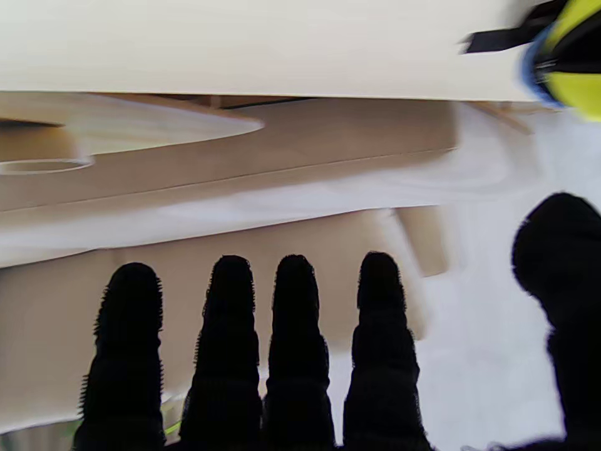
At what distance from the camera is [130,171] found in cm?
49.1

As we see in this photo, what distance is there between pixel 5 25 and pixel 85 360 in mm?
384

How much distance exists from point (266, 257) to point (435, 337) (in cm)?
30.7

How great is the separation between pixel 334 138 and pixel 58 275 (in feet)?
1.433

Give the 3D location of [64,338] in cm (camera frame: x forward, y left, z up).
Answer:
(45.4, 30.7, -14.7)

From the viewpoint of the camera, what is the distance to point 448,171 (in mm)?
597

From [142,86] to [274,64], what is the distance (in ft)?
0.497

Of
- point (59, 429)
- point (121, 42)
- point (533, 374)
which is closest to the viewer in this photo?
point (121, 42)

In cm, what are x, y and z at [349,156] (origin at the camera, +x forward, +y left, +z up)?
(54.2, -7.8, 11.0)

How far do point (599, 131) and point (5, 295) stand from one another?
119.3 centimetres

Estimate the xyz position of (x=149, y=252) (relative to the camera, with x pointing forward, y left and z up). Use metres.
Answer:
(0.495, 0.213, -0.038)

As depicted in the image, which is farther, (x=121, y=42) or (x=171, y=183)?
(x=171, y=183)

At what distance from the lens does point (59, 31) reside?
0.908 feet

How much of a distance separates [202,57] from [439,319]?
0.511 metres

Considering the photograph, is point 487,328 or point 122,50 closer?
point 122,50

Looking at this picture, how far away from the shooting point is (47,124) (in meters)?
0.460

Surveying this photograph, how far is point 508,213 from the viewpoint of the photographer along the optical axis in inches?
26.09

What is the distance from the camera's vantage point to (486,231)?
2.058 ft

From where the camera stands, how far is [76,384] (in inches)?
17.70

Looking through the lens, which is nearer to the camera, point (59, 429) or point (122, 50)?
point (122, 50)

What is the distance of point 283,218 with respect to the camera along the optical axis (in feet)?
1.693

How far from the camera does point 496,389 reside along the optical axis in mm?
577

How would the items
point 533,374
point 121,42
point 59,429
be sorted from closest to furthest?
point 121,42
point 59,429
point 533,374
